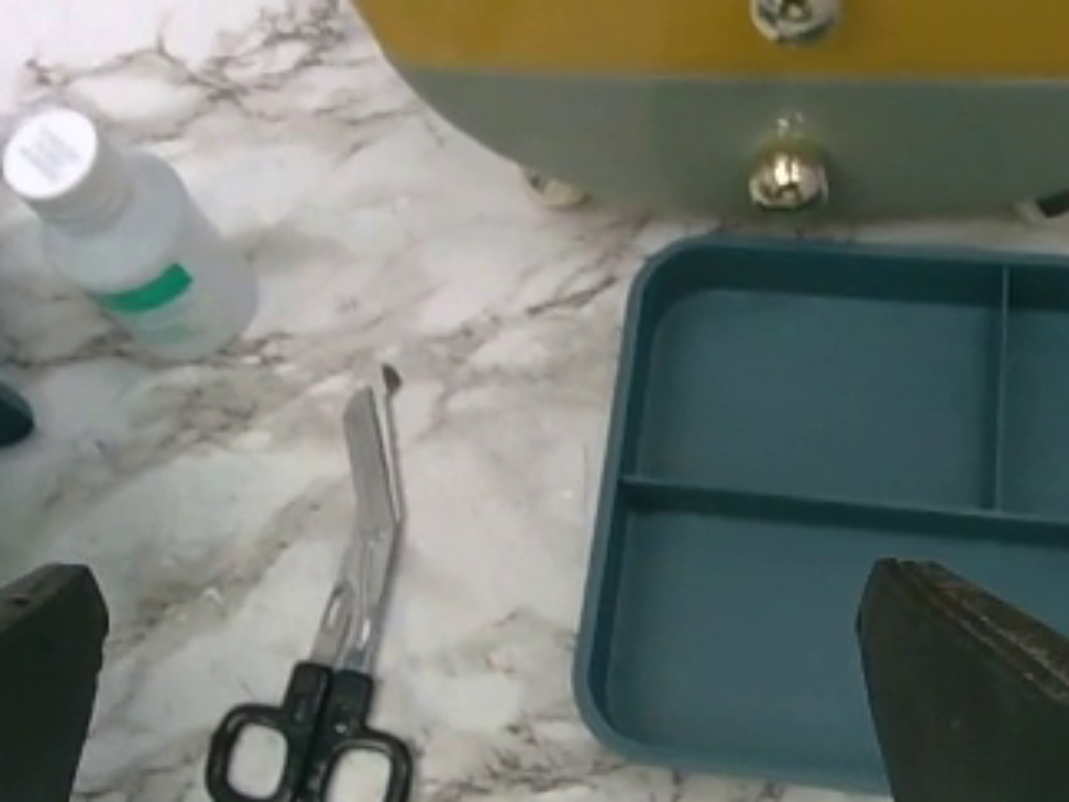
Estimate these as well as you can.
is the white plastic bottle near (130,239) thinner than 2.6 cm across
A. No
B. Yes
A.
